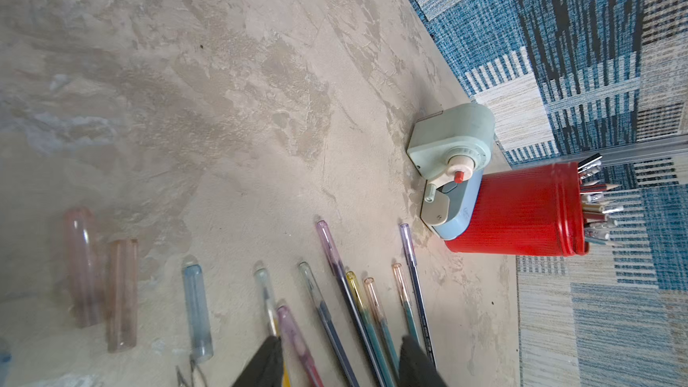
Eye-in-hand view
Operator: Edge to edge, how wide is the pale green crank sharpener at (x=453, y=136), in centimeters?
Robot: It's about 9.9 centimeters across.
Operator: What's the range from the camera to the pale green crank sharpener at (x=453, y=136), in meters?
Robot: I'd estimate 0.287 meters.
